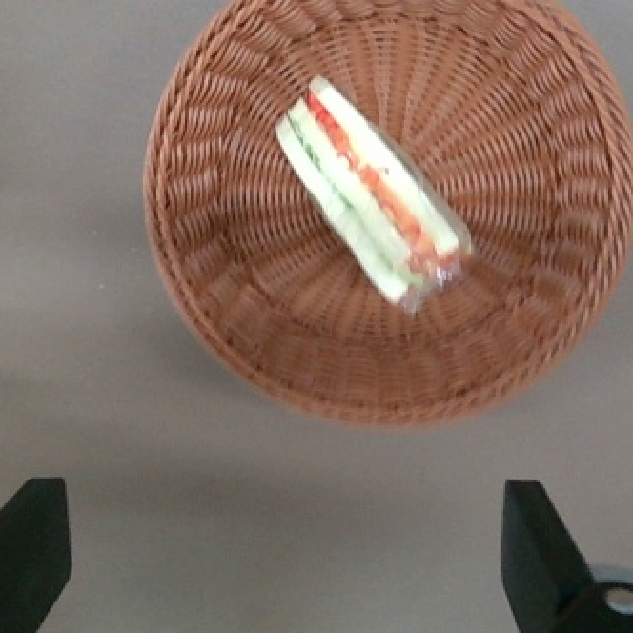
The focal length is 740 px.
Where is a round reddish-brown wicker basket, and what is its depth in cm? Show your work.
Pixel: (208, 168)
Opposite edges: (202, 31), (580, 334)
Span in the image = √((580 - 202)² + (334 - 31)²) = 484 px
Real span ≈ 28.8 cm
Distance from the camera = focal length · real span / span in the image = 740 · 28.8 / 484 = 44.0 cm
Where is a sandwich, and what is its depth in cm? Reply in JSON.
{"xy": [370, 191], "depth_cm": 39.7}
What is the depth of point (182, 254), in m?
0.459
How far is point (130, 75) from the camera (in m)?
0.483
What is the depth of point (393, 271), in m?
0.378
